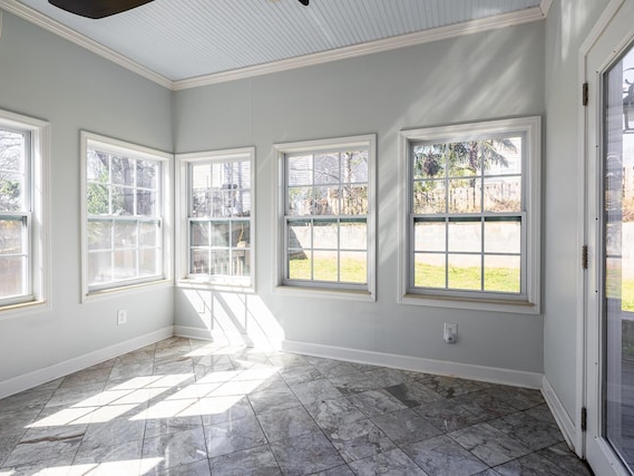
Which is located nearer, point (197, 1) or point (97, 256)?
point (197, 1)

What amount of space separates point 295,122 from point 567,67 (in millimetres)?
2322

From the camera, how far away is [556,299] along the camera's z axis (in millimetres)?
2512

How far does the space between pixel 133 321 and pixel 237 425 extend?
82.2 inches

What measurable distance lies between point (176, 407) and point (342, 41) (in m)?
3.36

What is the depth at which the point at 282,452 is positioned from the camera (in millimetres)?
2105

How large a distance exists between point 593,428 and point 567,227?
3.68ft

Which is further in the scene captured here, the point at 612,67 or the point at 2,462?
the point at 2,462

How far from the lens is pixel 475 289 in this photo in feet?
10.5

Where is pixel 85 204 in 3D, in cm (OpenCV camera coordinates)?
(-211, -30, 337)

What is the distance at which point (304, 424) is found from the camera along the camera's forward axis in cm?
241

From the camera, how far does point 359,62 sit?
3468mm

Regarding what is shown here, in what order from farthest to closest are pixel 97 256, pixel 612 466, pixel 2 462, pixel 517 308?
pixel 97 256, pixel 517 308, pixel 2 462, pixel 612 466

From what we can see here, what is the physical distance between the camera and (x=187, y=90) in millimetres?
4259

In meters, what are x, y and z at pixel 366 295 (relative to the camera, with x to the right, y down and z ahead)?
(0.47, 0.55, 3.45)

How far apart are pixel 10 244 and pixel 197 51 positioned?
234cm

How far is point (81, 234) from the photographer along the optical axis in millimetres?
3350

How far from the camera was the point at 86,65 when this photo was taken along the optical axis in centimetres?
339

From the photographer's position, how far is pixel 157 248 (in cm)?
424

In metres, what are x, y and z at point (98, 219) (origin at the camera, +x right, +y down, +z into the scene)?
(-2.11, -0.18, 3.57)

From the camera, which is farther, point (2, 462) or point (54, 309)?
point (54, 309)

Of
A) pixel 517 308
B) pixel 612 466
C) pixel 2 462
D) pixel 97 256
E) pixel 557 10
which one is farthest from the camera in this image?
pixel 97 256

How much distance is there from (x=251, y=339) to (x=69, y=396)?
166 cm
